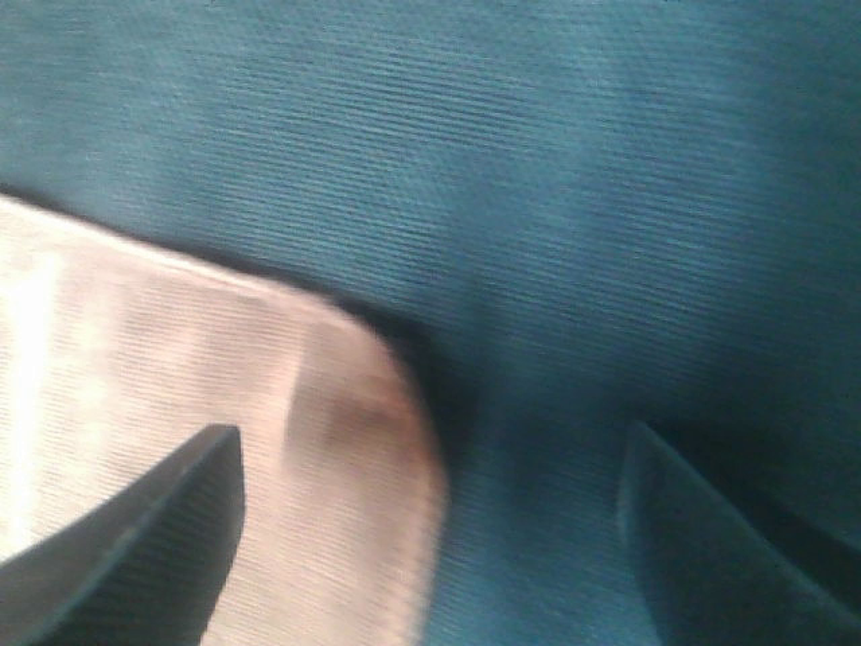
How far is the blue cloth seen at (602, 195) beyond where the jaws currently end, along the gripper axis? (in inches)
0.7 in

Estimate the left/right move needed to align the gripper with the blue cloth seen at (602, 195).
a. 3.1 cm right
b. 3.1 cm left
a

